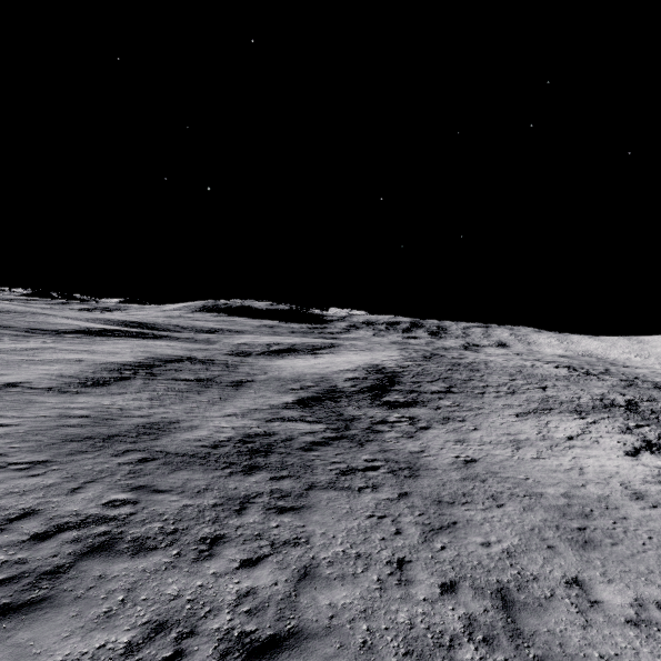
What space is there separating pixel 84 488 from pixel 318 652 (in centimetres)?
716

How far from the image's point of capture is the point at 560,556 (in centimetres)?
915

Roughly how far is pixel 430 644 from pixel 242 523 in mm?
4670

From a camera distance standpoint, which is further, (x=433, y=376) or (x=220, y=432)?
(x=433, y=376)

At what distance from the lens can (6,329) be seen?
3775 centimetres

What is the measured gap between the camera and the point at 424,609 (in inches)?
267

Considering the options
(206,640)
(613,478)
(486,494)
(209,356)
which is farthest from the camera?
(209,356)

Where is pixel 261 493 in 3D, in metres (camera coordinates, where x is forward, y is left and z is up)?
(10.33, 1.96, -4.70)

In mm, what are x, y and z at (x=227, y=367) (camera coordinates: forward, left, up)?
(31088, 8910, -3245)

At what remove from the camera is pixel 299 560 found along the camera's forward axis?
302 inches

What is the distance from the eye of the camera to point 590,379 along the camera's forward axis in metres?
39.3

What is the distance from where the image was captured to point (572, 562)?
892cm

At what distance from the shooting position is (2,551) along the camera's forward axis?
22.1ft

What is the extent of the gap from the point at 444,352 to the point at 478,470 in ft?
149

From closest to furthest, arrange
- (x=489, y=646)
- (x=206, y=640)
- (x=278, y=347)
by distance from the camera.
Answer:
(x=206, y=640)
(x=489, y=646)
(x=278, y=347)

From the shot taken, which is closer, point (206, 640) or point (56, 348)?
point (206, 640)

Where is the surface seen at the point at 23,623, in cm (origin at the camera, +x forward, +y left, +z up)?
(541, 449, -432)

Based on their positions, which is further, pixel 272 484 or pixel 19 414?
pixel 19 414

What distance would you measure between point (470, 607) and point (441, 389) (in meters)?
23.5

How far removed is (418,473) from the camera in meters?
13.6

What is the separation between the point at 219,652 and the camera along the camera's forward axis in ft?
17.6

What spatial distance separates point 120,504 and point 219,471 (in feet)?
10.1

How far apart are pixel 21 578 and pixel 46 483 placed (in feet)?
12.0
